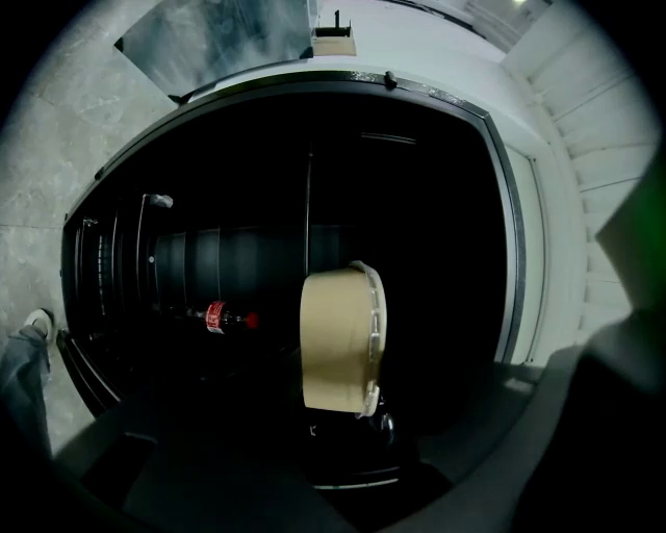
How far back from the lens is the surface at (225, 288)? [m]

The camera is 0.371 meters from the surface at (225, 288).

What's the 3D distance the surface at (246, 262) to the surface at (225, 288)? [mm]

The distance is about 98 millimeters.

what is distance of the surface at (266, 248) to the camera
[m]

Depth: 0.369 meters.

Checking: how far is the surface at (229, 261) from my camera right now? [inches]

Roughly 14.5 inches.

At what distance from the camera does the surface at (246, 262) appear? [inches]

About 14.6 inches from the camera.

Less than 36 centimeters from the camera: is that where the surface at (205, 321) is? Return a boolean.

True

